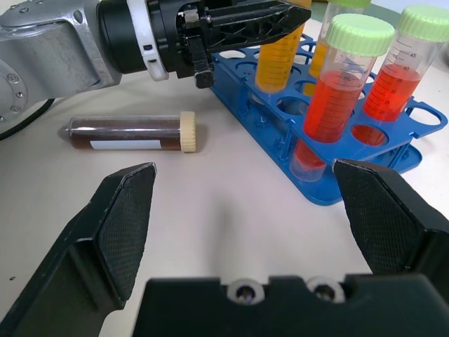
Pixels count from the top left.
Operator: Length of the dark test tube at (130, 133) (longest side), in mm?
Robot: 100 mm
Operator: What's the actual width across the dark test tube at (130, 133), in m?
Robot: 0.028 m
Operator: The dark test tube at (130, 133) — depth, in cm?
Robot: 21.8 cm
